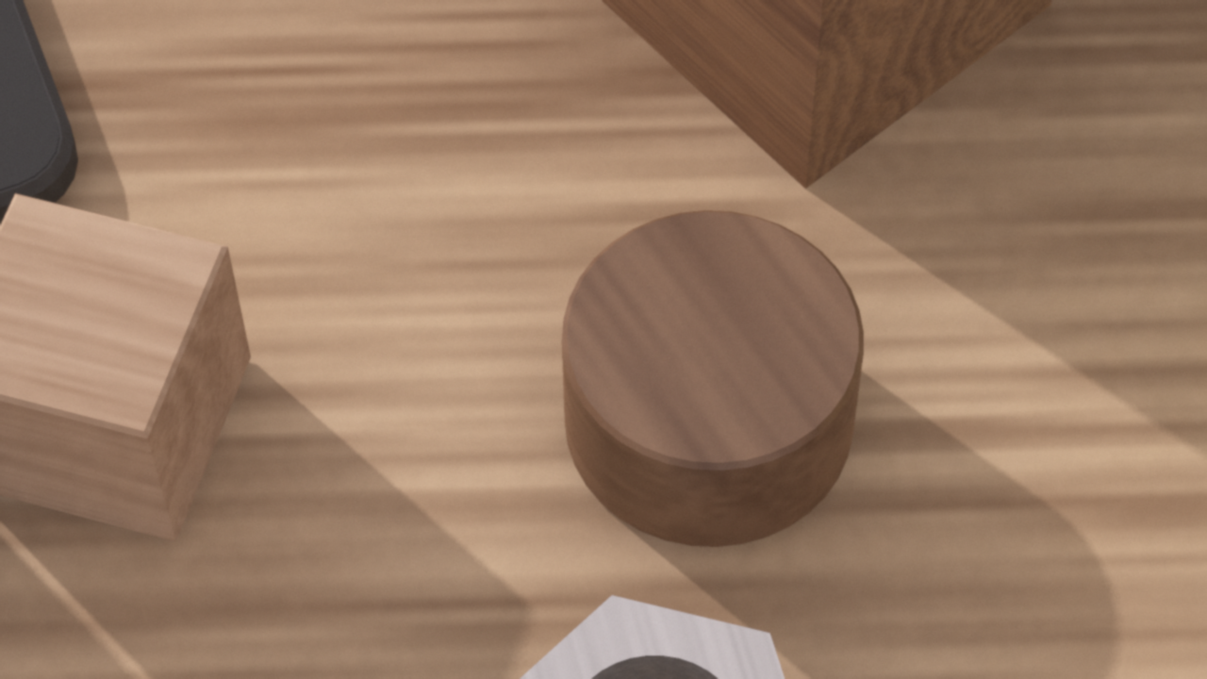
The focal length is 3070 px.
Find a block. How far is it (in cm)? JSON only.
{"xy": [112, 364], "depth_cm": 42.5}
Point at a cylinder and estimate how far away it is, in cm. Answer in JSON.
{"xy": [711, 377], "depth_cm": 43.2}
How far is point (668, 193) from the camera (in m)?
0.478
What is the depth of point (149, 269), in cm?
43.3
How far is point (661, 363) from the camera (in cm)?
43.3
